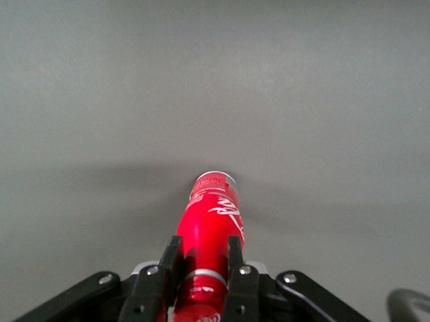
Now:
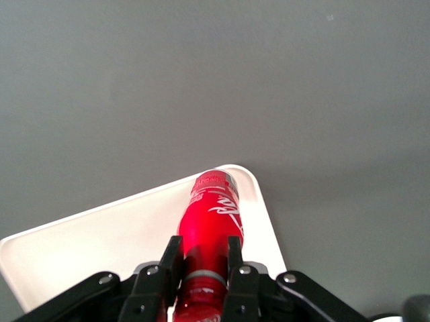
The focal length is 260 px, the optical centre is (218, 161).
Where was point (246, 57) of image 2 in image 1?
[128, 254]
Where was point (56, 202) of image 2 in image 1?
out of view
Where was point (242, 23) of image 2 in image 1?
[130, 226]
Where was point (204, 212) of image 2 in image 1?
moved
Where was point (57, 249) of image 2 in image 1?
out of view
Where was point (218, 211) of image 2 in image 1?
moved
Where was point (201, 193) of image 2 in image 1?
moved
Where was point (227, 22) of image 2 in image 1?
[116, 222]
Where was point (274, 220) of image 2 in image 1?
out of view
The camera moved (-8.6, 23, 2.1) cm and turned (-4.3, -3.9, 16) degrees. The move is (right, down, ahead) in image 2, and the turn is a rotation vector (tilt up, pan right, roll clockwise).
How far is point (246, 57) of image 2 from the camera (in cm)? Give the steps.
In image 1: (128, 254)
Lens distortion: small
With the camera's turn undone = (128, 254) rotated by (4.3, 3.9, -16) degrees = (174, 249)
Disparity in y = 249 − 57 = 192 px
Pixels from centre = 249 − 161 = 88 px
Depth = (focal length × move down − pixels from centre × move ahead) / disparity = (260 × 23 − 88 × 2.1) / 192 = (5980 − 184.8) / 192 = 5795.2 / 192 = 30.2 cm
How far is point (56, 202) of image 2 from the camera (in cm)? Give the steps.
In image 1: out of view, so can't triangulate
Estimated depth ≈ 34.0 cm
